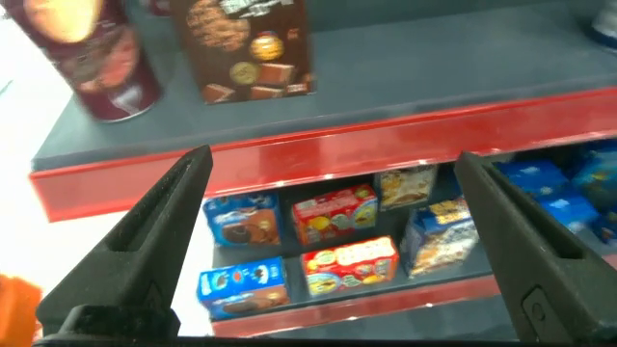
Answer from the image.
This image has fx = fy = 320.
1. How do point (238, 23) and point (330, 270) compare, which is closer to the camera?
Point (238, 23)
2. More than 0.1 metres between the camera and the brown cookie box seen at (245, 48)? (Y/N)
Y
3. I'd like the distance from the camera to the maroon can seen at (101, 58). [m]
0.214 metres
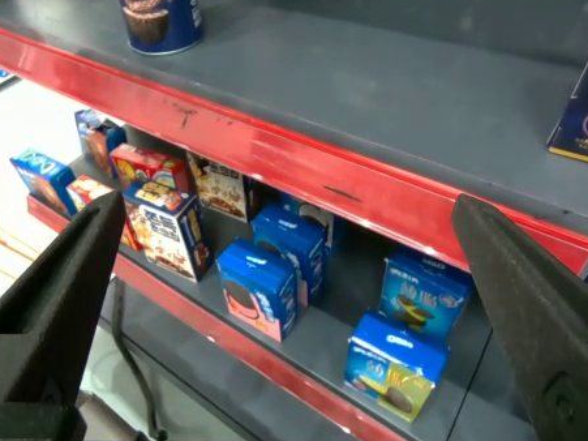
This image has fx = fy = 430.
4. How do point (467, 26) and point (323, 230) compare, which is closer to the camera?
Point (467, 26)
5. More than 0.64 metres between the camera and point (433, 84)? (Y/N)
N
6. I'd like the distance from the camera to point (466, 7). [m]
0.380 metres
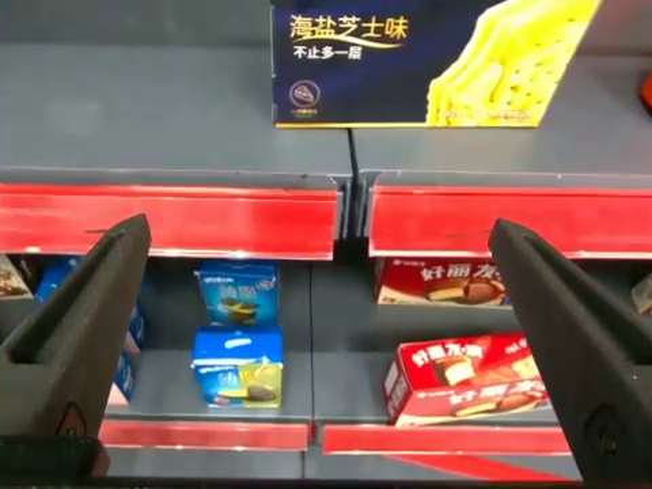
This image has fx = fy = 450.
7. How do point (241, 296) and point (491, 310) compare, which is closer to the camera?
Point (241, 296)
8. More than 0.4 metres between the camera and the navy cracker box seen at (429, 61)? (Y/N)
N
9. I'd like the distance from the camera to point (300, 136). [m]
0.267 metres
